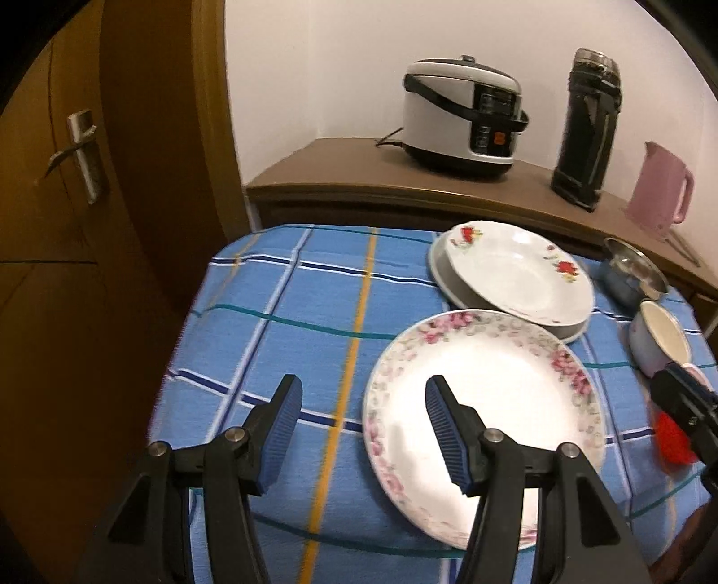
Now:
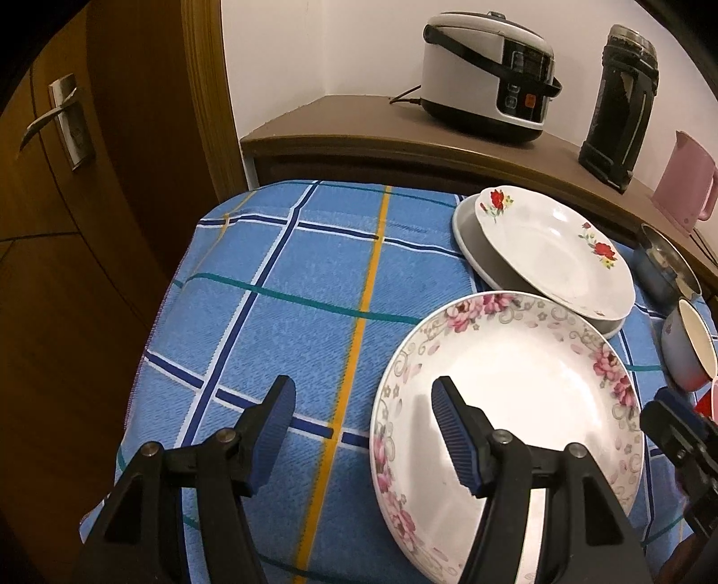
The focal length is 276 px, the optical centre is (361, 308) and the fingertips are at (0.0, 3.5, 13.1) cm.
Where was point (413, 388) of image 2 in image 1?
[398, 385]
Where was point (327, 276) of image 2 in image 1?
[326, 306]
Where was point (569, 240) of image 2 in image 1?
[534, 263]
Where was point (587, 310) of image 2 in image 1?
[544, 319]
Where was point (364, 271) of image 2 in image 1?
[356, 300]
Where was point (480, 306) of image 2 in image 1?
[448, 322]
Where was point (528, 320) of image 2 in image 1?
[490, 332]
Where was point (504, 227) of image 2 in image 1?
[473, 258]
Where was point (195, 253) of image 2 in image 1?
[211, 287]
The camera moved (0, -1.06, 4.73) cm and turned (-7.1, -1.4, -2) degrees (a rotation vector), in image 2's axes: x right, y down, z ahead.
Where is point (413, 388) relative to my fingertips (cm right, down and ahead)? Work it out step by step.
In image 1: (398, 385)
Lens distortion: small
With the camera's turn undone = (398, 385) rotated by (7.1, 1.4, 2) degrees = (402, 351)
Shift in y = 351 - 388 = -37 px
Pixels from centre = 351 - 308 = 43 px
Depth = (focal length * move down - pixels from centre * move ahead) / shift = (276 * (-1.06) - 43 * 4.73) / (-37) = (-292.56 - 203.39) / (-37) = -495.95 / (-37) = 13.4 cm
Right of the camera ~ 2.7 cm
Down from the camera ~ 4.0 cm
From the fingertips = (right, down, depth) - fingertips = (2.7, 4.0, 13.4) - (0.0, 3.5, 13.1) = (2.7, 0.5, 0.3) cm
Between the fingers? maybe
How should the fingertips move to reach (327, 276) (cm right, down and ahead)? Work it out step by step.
In image 1: (326, 306)
Lens distortion: small
With the camera's turn undone = (326, 306) rotated by (7.1, 1.4, 2) degrees = (333, 271)
Shift in x = 333 - 327 = 6 px, too small to triangulate
Depth by eye ~ 19.5 cm
Right of the camera = (x - centre x) * depth / focal length = (327 - 361) * 19.5 / 276 = -2.4 cm
Down from the camera = (y - centre y) * depth / focal length = (276 - 308) * 19.5 / 276 = -2.3 cm
From the fingertips = (right, down, depth) - fingertips = (-2.4, -2.3, 19.5) - (0.0, 3.5, 13.1) = (-2.4, -5.8, 6.4) cm
Between the fingers? no
